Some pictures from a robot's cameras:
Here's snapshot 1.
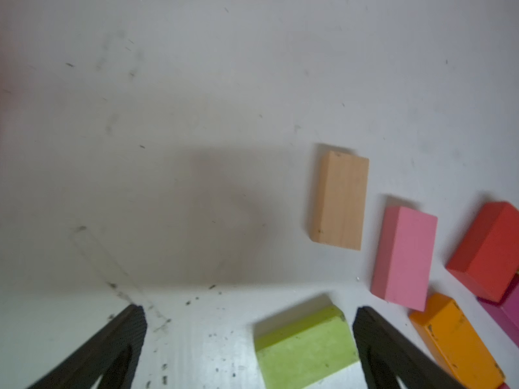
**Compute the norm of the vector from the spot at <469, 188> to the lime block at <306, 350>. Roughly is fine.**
about 17 cm

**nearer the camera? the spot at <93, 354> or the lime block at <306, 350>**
the spot at <93, 354>

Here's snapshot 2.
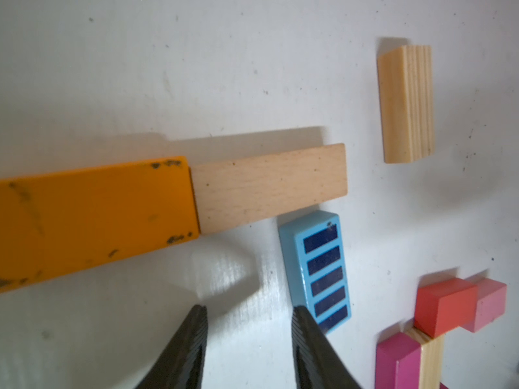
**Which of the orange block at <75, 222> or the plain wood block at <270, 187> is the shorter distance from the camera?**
the orange block

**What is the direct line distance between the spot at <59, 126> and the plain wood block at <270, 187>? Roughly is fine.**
about 7 cm

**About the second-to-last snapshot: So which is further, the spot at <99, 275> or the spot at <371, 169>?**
the spot at <371, 169>

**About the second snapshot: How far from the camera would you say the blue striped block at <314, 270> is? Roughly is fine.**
about 11 cm

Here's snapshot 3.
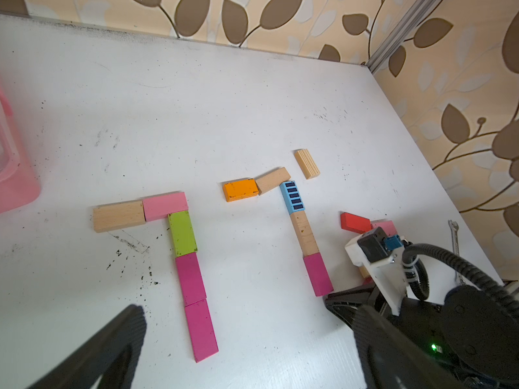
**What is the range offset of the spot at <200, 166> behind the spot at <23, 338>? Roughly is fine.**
about 16 cm

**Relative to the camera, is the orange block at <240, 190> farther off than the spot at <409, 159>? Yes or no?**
no

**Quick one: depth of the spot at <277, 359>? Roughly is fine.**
about 30 cm

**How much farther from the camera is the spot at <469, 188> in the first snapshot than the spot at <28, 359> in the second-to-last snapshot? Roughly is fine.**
10 cm

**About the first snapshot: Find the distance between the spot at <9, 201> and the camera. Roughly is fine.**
about 14 cm

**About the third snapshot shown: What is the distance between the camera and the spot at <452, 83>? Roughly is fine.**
about 63 cm

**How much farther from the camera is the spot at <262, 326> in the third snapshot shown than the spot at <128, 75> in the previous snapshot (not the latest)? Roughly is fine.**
23 cm

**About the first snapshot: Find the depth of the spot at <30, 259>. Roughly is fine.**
about 13 cm

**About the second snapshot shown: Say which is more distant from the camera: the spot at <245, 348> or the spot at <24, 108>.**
the spot at <245, 348>

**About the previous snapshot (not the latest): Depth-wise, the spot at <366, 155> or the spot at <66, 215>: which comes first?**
the spot at <66, 215>

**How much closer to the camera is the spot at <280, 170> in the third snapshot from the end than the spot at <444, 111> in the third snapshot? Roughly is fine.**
50 cm

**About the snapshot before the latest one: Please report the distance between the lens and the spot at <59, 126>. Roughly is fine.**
about 7 cm

